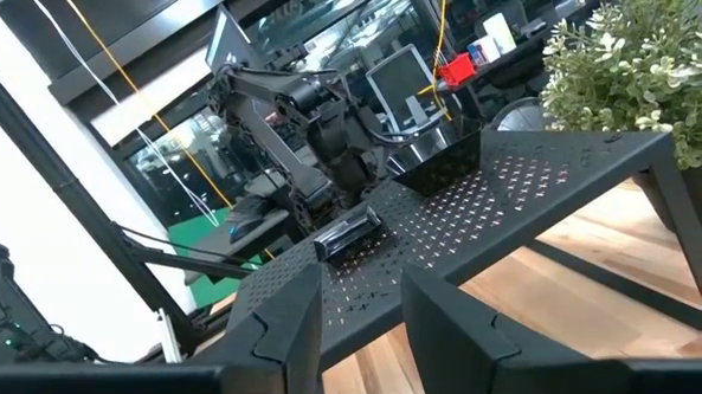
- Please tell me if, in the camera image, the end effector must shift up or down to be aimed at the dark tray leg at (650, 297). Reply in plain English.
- Down, in the image.
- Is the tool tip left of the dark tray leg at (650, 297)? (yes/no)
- yes
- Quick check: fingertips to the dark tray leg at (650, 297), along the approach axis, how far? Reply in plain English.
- 172 mm more.
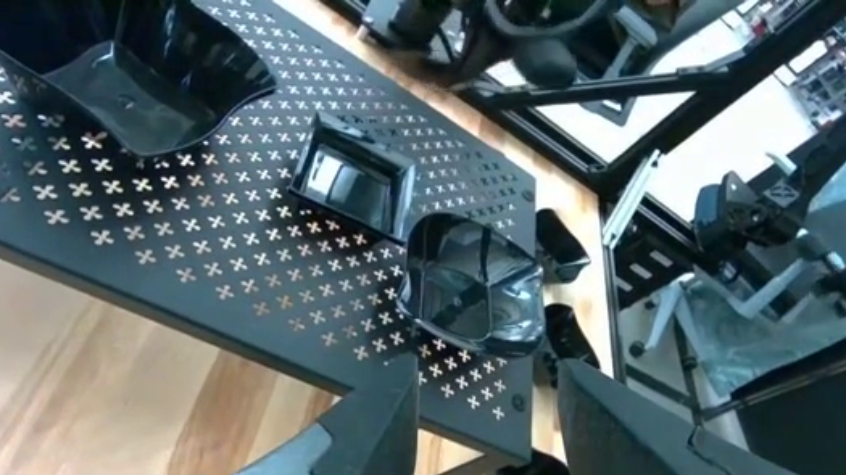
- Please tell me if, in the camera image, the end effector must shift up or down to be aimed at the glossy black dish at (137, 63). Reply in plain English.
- Up, in the image.
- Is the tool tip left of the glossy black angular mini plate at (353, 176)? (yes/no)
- no
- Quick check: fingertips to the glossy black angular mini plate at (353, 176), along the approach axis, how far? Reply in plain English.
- 189 mm more.
